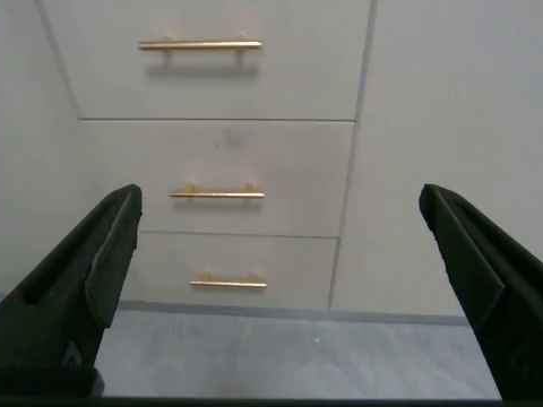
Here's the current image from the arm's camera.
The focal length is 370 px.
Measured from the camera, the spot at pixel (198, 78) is 20 in away.
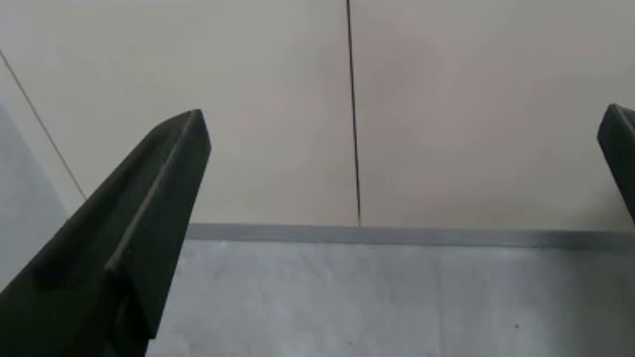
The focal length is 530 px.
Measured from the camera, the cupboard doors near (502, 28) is 21 in away.
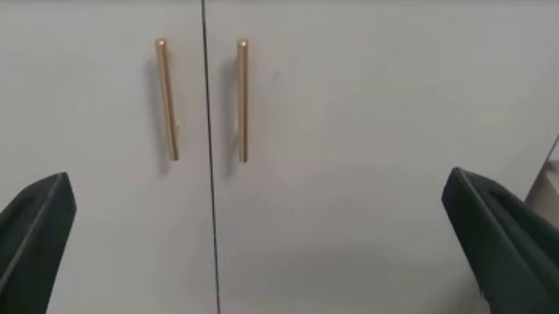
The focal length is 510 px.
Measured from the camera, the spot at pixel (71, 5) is 20 in away.
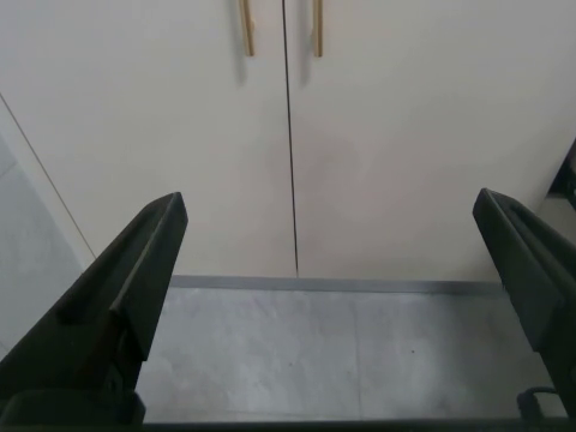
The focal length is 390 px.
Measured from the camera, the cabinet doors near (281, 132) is 22 in away.
